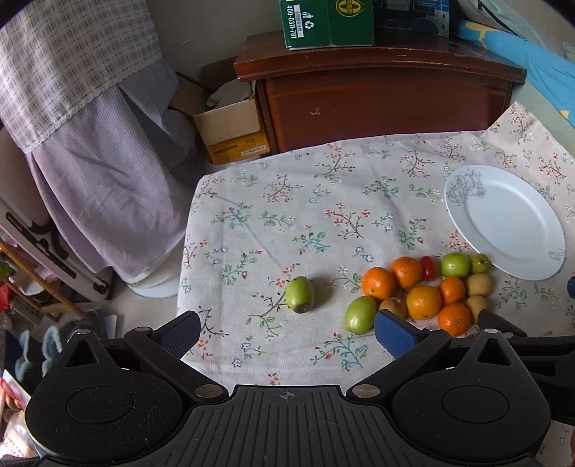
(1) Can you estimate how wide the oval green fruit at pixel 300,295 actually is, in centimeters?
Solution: 2.8 centimeters
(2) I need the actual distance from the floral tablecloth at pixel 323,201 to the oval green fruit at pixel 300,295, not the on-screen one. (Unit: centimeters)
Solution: 14.8 centimeters
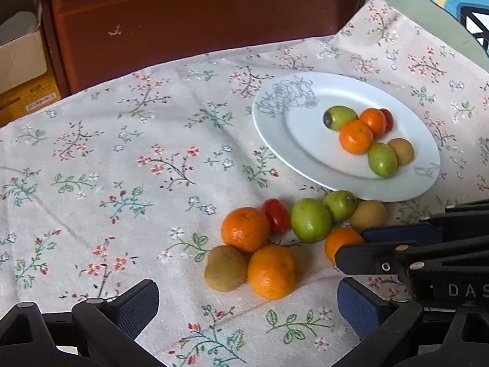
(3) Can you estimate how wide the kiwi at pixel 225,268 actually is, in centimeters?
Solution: 2.6 centimeters
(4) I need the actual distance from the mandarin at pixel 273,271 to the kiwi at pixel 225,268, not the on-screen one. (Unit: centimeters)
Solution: 2.9 centimeters
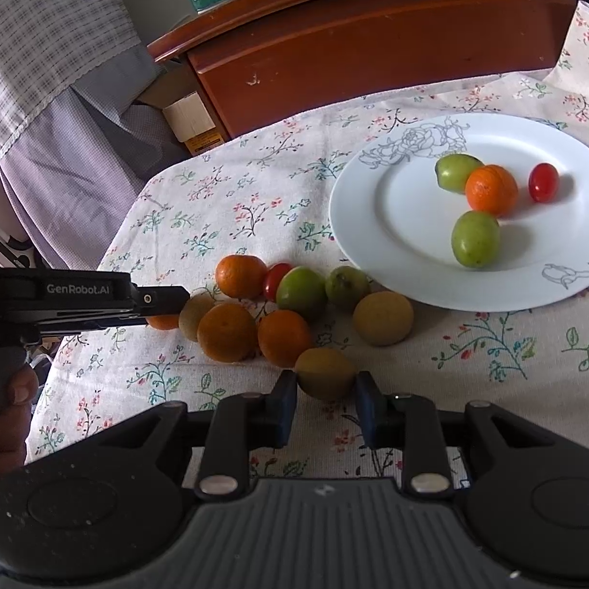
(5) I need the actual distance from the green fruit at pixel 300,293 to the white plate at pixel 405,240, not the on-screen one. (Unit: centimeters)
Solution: 7.3 centimeters
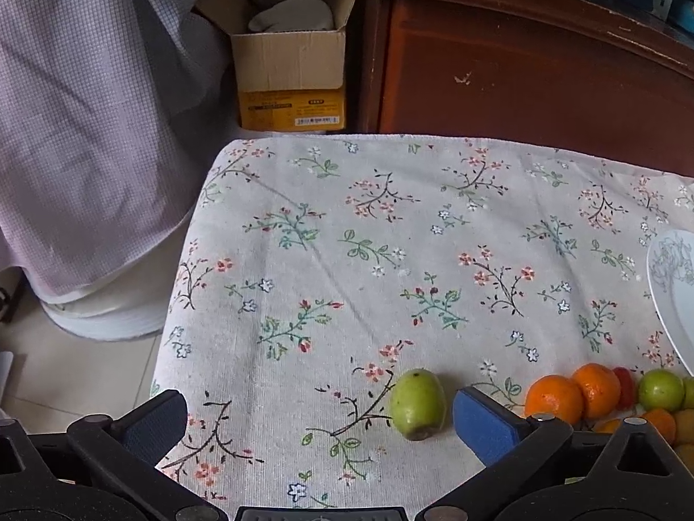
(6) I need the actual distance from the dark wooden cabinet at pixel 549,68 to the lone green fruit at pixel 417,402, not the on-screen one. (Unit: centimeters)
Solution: 29.8 centimeters
